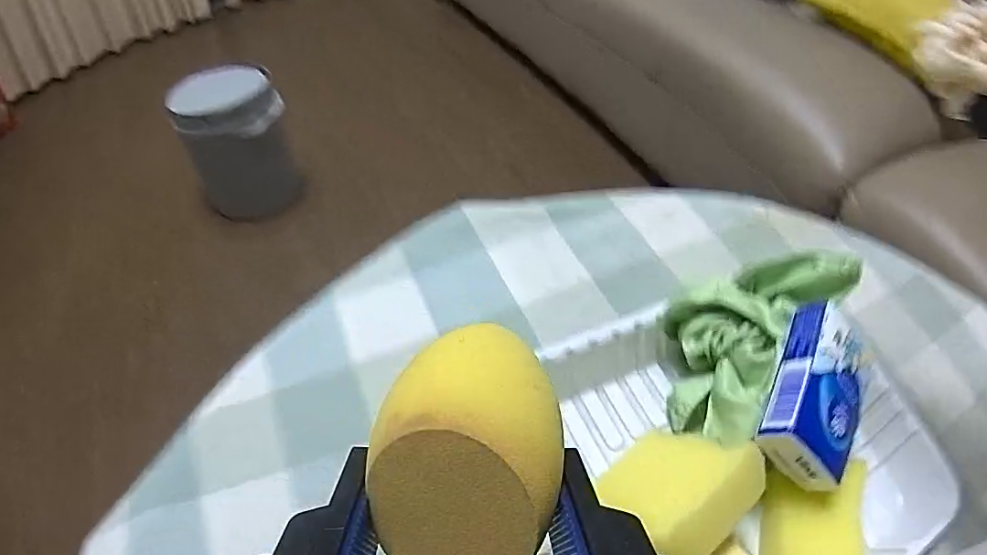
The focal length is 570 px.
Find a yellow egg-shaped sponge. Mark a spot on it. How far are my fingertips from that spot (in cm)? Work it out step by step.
Where the fingertips would meet: pixel (459, 469), depth ~ 13.1 cm
Yellow egg-shaped sponge: pixel (466, 462), depth ~ 9.0 cm
Ahead = object depth - fingertip depth = 9.0 - 13.1 = -4.1 cm
Right of the fingertips ~ 0.1 cm
Down from the fingertips ~ -1.2 cm
Straight-line distance = sqrt(ahead**2 + right**2 + down**2) = sqrt((-4.1)**2 + 0.1**2 + (-1.2)**2) = 4.3 cm
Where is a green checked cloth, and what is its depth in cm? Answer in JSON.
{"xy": [375, 334], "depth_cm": 34.0}
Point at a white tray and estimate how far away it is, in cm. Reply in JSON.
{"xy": [915, 462], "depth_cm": 22.9}
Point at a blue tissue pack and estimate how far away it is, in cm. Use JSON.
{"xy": [814, 398], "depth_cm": 20.5}
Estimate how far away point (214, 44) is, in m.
1.825
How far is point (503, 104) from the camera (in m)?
1.315
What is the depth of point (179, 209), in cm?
118.2
